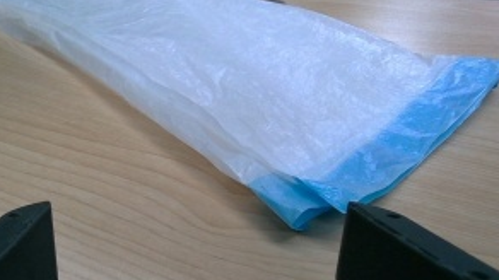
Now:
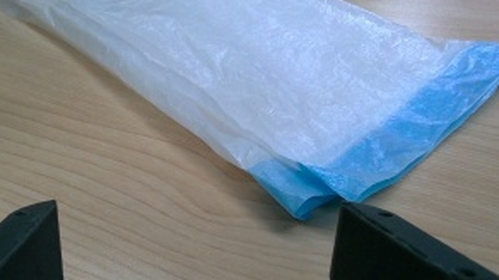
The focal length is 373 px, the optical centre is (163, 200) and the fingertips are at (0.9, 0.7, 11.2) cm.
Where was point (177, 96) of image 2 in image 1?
[180, 115]
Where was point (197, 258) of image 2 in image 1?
[202, 268]
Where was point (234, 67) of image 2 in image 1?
[233, 86]
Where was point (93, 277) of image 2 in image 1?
out of view
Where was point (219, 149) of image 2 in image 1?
[220, 165]
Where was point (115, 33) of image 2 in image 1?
[119, 56]
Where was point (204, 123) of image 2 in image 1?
[206, 141]
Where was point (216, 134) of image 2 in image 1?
[217, 151]
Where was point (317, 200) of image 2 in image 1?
[312, 212]
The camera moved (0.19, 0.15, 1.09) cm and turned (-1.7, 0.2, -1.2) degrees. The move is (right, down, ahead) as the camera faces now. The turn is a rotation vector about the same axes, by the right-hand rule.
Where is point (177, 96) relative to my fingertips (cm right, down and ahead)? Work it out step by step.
In image 1: (180, 115)
Lens distortion: small
Corrected for the turn = (180, 115) rotated by (1.7, -0.2, 1.2) degrees = (181, 104)
Disparity in y = 104 - 96 = 8 px, too small to triangulate
Estimated depth ~ 21.7 cm
Right of the camera = (x - centre x) * depth / focal length = (177 - 163) * 21.7 / 373 = 0.8 cm
Down from the camera = (y - centre y) * depth / focal length = (96 - 200) * 21.7 / 373 = -6.1 cm
Offset = (right, down, depth) - fingertips = (0.8, -6.1, 21.7) - (0.9, 0.7, 11.2) = (-0.1, -6.8, 10.5) cm
Between the fingers? no
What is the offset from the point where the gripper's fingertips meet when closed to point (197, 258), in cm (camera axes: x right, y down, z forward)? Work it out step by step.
In image 1: (202, 268)
Lens distortion: small
Corrected for the turn = (202, 268) rotated by (1.7, -0.2, 1.2) degrees = (199, 257)
Disparity in x = 199 - 197 = 2 px, too small to triangulate
Estimated depth ~ 14.7 cm
Right of the camera = (x - centre x) * depth / focal length = (197 - 163) * 14.7 / 373 = 1.3 cm
Down from the camera = (y - centre y) * depth / focal length = (258 - 200) * 14.7 / 373 = 2.3 cm
Offset = (right, down, depth) - fingertips = (1.3, 2.3, 14.7) - (0.9, 0.7, 11.2) = (0.4, 1.6, 3.5) cm
Between the fingers? no
